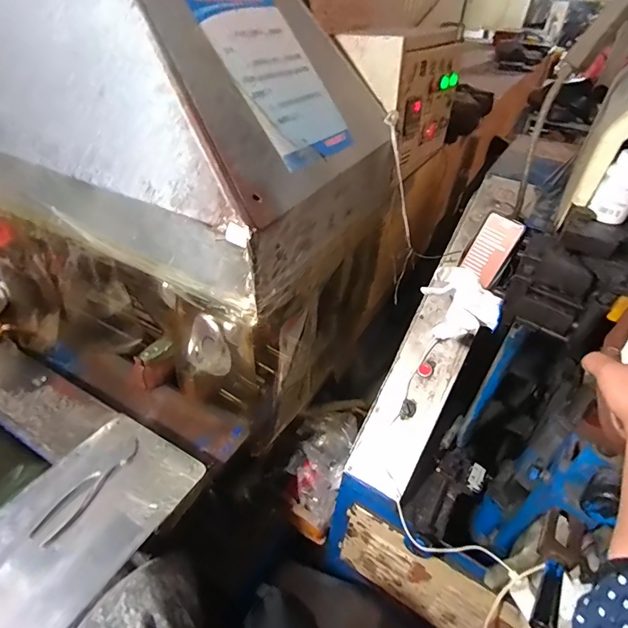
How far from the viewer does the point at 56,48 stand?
60.7 cm

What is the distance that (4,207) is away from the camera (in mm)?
835

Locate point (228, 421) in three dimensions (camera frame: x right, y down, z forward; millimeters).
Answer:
(-179, 224, 855)

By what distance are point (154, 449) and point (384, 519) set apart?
0.493m

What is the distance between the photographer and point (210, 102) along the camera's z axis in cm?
54.9

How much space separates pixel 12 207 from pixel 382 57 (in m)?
0.797

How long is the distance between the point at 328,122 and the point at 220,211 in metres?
0.283

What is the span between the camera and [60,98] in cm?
62.9

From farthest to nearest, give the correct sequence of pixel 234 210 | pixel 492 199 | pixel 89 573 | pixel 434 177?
pixel 434 177 → pixel 492 199 → pixel 89 573 → pixel 234 210

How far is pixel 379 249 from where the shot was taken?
1.042 metres

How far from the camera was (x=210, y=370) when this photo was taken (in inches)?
36.52

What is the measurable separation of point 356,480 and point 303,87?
752 mm

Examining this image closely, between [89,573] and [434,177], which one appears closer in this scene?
[89,573]

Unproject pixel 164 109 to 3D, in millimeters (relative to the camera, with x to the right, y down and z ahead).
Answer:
(-192, -264, 530)

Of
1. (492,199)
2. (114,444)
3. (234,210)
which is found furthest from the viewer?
(492,199)

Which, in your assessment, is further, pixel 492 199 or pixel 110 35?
pixel 492 199

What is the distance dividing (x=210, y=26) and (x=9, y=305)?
2.798ft

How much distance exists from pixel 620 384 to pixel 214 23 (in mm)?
693

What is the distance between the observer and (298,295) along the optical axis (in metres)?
0.700

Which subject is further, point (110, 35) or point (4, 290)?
point (4, 290)

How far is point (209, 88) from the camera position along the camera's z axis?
0.548m

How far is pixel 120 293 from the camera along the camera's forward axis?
0.913 meters

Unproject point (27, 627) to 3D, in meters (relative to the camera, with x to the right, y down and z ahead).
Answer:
(-0.374, 0.409, 0.536)
